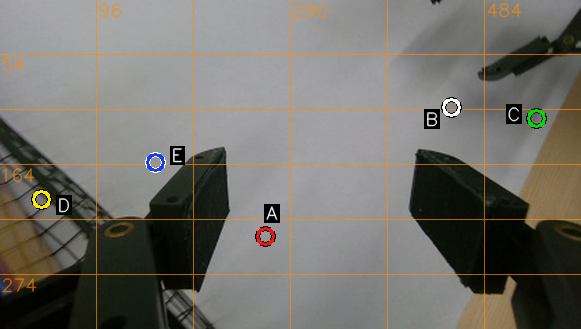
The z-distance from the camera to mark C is 268 millimetres.
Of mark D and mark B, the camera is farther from mark B.
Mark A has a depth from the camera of 194 millimetres.
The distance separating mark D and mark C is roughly 390 millimetres.
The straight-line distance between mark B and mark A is 194 millimetres.
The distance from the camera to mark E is 198 millimetres.
